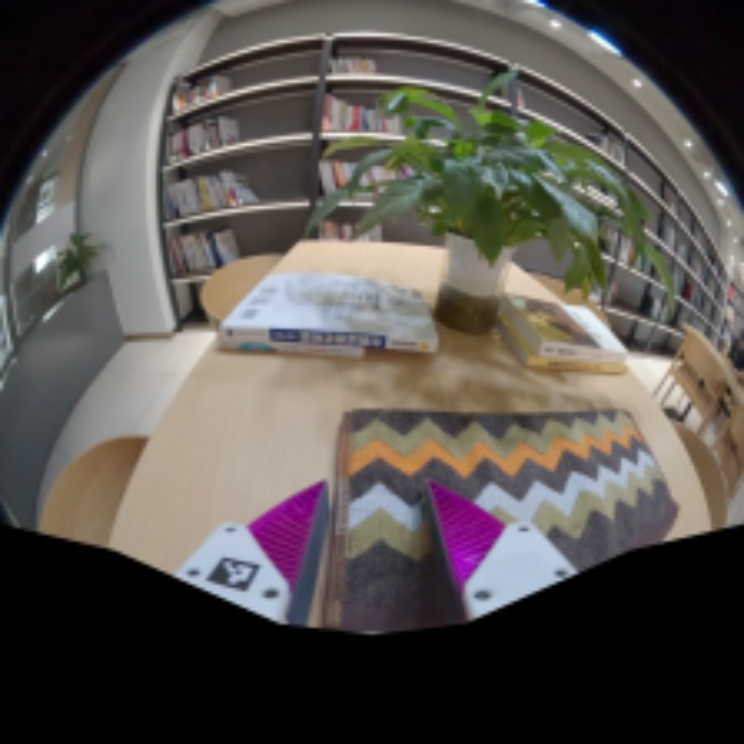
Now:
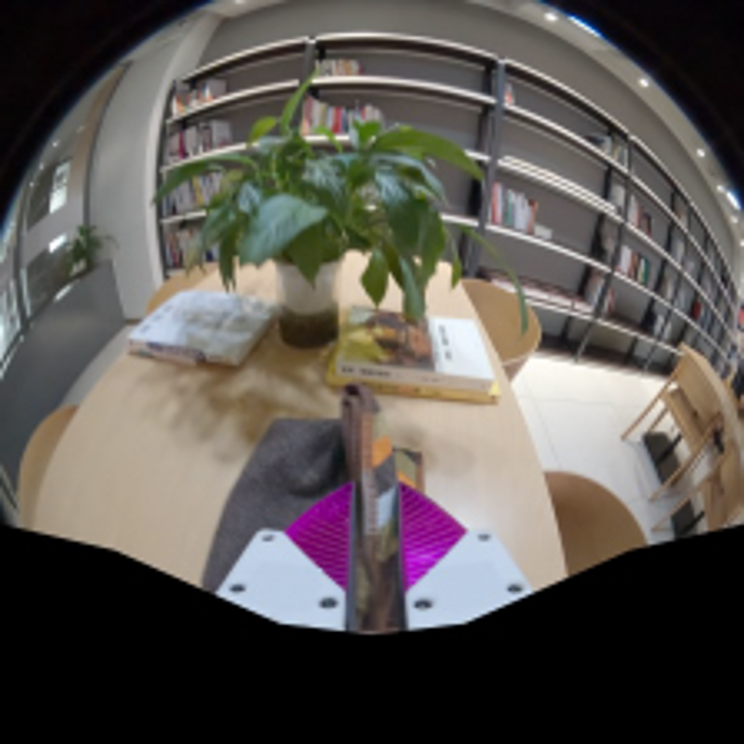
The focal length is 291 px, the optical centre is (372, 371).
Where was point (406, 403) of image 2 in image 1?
[585, 377]
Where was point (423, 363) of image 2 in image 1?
[590, 342]
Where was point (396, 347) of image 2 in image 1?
[567, 329]
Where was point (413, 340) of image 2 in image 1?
[570, 323]
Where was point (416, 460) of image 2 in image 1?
[628, 416]
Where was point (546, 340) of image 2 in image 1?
hidden
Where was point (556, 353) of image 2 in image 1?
hidden
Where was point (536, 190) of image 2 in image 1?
hidden
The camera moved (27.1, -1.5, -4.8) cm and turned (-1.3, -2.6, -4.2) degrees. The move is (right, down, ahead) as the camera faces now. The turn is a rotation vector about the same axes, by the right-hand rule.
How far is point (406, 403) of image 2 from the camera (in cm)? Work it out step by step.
Match in image 1: (585, 377)
Lens distortion: too large to triangulate
Depth: about 36.2 cm
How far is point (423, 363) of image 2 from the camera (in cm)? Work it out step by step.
Match in image 1: (590, 342)
Lens distortion: too large to triangulate
Depth: about 36.5 cm
